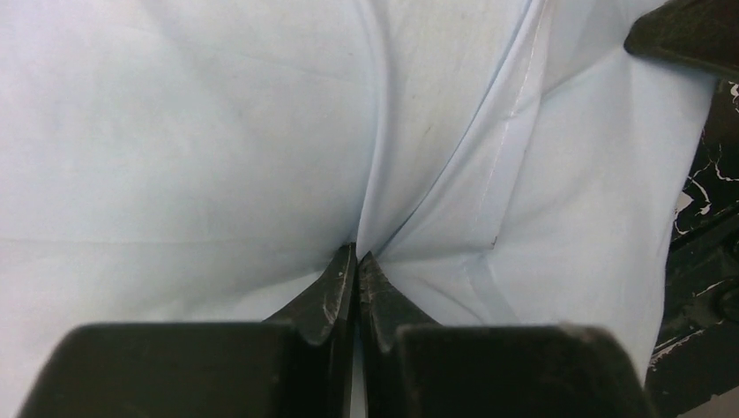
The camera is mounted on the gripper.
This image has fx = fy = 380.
**Question:** Depth to the point at (324, 18), please. In cm, please. Digits only.
**Answer:** 14.8

**Question:** Guess how far the point at (530, 243) is from the lens. In cm, please. Digits only.
**Answer:** 17.6

**Question:** what depth is the point at (229, 194) at
In cm, please. Digits only.
**Answer:** 15.9

**Question:** How far does the point at (51, 219) lie from the point of view of this shot? In cm, please. Digits only.
**Answer:** 15.7

**Question:** Compare the depth of the point at (668, 401) and the point at (665, 127). Which is farther?
**Answer:** point at (668, 401)

**Question:** distance camera the point at (17, 115)
In cm, please. Digits only.
**Answer:** 15.0

**Question:** Find the distance between the point at (530, 243) and the point at (229, 194). In cm, please. Digits only.
**Answer:** 13.6

